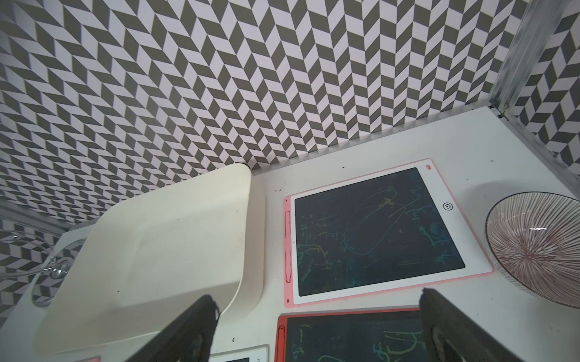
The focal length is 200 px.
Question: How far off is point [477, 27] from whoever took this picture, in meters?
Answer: Looks like 0.328 m.

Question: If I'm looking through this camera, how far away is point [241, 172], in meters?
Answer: About 0.404 m.

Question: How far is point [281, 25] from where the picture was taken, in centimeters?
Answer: It's about 30.5 cm away.

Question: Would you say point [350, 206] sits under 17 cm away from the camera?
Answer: No

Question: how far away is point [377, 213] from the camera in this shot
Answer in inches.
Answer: 13.4 in.

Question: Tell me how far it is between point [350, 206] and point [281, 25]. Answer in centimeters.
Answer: ~29.2 cm

